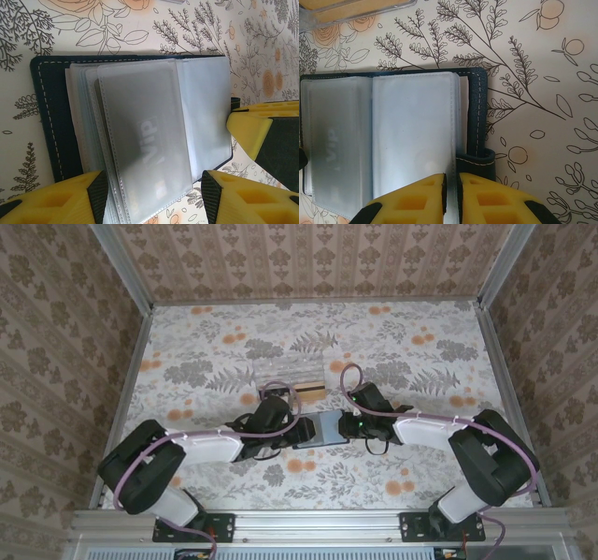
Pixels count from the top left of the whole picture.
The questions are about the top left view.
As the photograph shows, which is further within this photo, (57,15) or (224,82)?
(224,82)

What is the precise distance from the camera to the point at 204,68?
0.473ft

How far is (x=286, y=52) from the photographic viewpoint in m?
0.288

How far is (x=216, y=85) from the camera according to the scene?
0.505 ft

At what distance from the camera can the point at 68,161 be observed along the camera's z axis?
0.303 ft

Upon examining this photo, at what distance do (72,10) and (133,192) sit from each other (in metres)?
0.105

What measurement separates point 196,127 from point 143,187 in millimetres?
61

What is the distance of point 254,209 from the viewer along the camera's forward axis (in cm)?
5.6

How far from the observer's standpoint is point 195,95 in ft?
0.451

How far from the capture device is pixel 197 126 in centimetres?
14.0

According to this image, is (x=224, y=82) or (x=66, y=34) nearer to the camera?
(x=66, y=34)

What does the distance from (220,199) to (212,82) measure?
4.02 inches

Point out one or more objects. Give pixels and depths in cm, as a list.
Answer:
- navy cover [51,121]: 8.8 cm

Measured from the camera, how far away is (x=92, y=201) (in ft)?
0.242

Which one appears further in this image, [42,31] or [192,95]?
[192,95]

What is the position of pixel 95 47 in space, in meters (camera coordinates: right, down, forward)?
(-0.030, -0.036, 0.102)

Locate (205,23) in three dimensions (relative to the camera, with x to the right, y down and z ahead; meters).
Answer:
(0.050, -0.079, 0.162)

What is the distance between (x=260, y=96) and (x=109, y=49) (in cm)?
21.0
